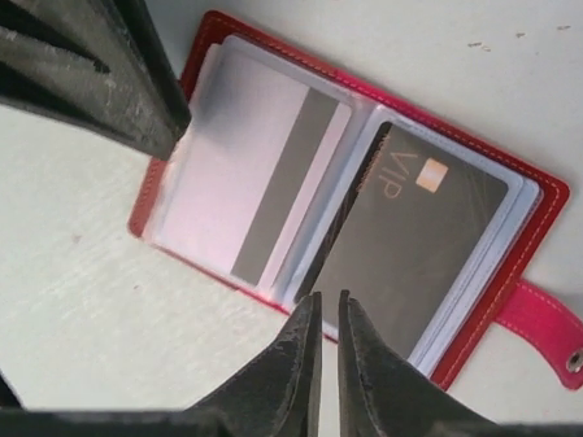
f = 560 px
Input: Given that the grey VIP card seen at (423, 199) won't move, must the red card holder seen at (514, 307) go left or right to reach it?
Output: left
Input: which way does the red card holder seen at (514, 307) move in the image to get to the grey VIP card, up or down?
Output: up
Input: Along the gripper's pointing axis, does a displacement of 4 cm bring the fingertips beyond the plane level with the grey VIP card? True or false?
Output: False.
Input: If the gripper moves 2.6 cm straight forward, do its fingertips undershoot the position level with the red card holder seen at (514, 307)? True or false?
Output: True.
